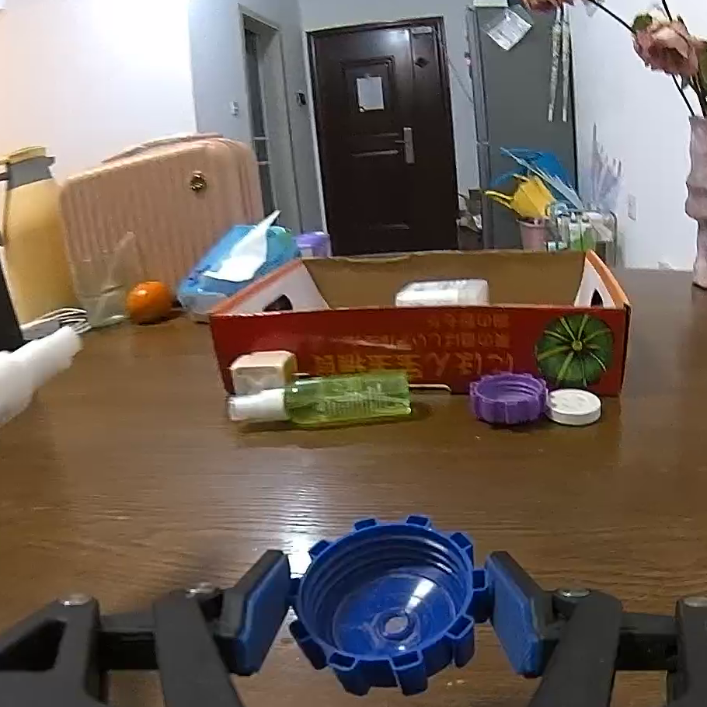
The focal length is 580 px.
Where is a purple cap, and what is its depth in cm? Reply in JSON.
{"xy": [509, 398], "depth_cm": 38.6}
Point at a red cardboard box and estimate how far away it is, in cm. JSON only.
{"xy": [426, 350], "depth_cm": 42.3}
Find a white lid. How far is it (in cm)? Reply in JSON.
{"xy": [573, 406], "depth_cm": 38.3}
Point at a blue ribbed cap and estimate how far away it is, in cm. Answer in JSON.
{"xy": [387, 614], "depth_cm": 13.7}
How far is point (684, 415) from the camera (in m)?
0.38
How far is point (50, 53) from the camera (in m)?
2.42
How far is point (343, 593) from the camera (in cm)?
14.3
